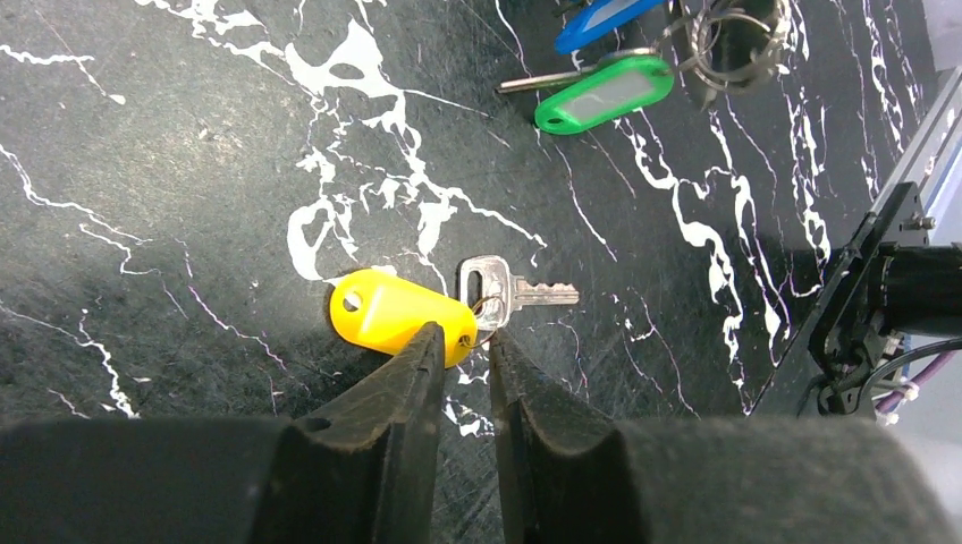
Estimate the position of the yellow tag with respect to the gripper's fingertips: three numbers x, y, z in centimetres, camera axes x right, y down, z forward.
[-2.3, -0.9, -1.2]

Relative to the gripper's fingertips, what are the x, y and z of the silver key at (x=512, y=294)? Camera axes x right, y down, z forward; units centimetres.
[1.6, -1.2, 2.2]

